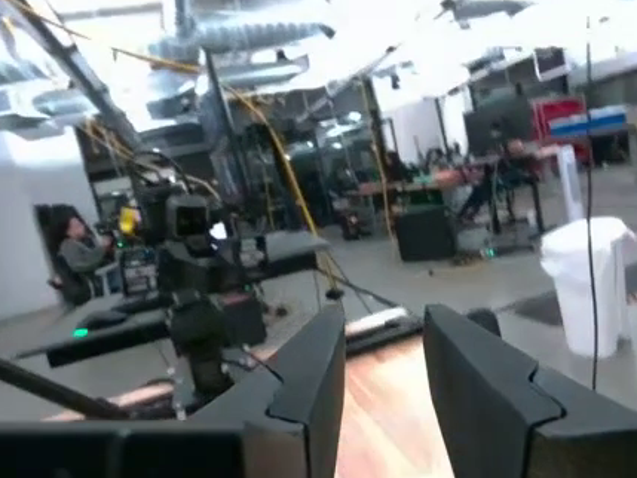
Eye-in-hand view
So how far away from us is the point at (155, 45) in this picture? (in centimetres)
About 471.7cm.
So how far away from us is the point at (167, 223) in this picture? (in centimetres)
About 64.2cm.
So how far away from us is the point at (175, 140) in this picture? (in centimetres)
About 571.7cm.
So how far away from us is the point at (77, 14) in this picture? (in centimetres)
About 423.3cm.
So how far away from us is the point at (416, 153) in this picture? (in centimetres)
About 601.5cm.
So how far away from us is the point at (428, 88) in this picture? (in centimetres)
About 598.4cm.
